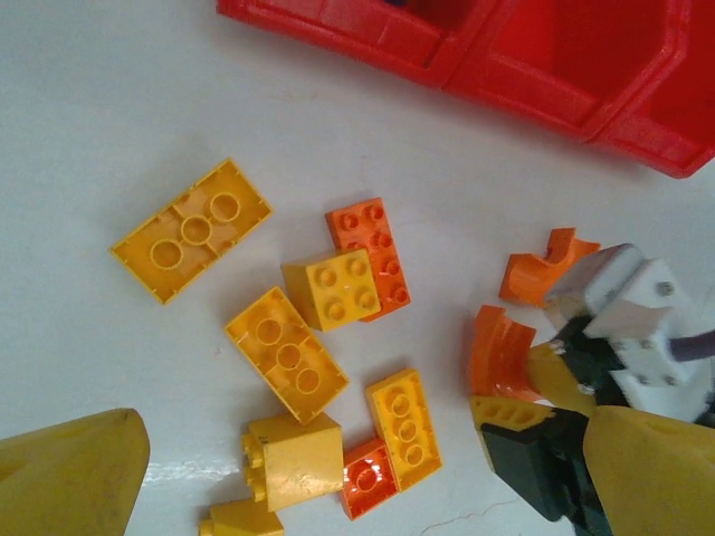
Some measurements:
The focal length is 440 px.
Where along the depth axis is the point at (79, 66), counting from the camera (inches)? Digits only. 7.3
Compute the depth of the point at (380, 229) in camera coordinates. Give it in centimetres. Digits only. 24.4
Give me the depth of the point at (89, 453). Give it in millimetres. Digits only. 76
